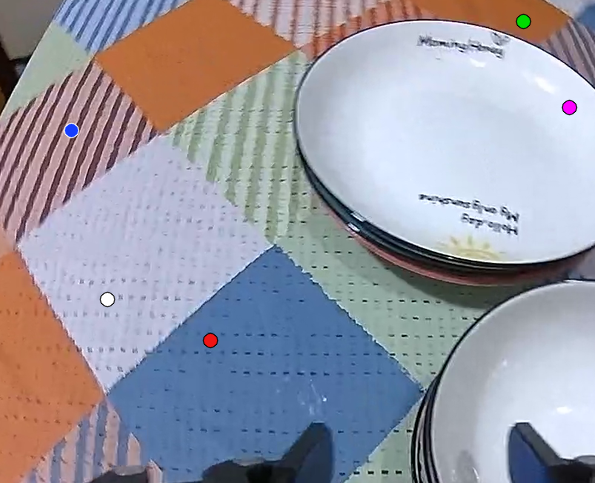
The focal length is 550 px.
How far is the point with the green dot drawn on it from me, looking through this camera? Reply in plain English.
The distance from the camera to the point with the green dot drawn on it is 442 mm.
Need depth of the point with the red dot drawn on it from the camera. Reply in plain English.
The image puts the point with the red dot drawn on it at a depth of 285 mm.
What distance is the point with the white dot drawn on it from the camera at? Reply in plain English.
The distance between the lens and the point with the white dot drawn on it is 300 mm.
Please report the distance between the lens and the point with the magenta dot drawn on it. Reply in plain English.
Looking through the camera, the point with the magenta dot drawn on it is about 326 mm away.
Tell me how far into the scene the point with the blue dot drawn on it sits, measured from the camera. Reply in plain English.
The image puts the point with the blue dot drawn on it at a depth of 374 mm.
